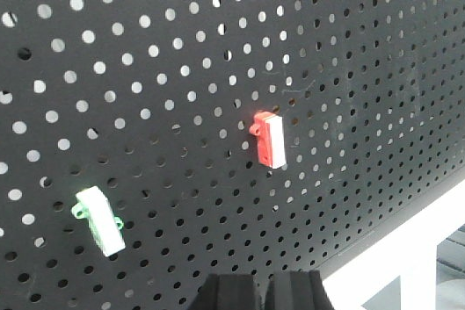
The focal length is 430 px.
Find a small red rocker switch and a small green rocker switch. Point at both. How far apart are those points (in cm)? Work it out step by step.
Small red rocker switch: pixel (270, 140), depth ≈ 29.9 cm
Small green rocker switch: pixel (101, 220), depth ≈ 24.7 cm
Difference across the image ≈ 11.0 cm
Depth difference = 29.9 - 24.7 = 5.2 cm
Distance = √(difference across the image² + depth difference²) = √(11.0² + 5.2²) = 12.2 cm
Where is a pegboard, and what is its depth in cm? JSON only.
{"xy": [343, 115], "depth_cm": 36.6}
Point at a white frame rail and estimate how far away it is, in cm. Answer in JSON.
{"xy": [448, 220], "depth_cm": 49.5}
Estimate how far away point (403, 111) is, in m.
0.41
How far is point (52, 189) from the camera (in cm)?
24.1
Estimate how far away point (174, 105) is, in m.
0.27
